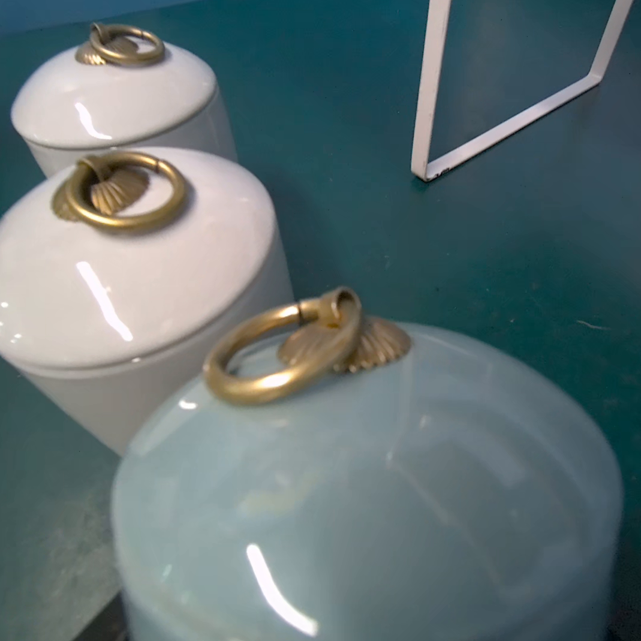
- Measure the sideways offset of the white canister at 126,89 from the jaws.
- Left by 82 millimeters.
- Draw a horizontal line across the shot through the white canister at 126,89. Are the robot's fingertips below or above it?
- Below.
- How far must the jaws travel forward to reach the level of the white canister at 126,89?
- 103 millimeters.
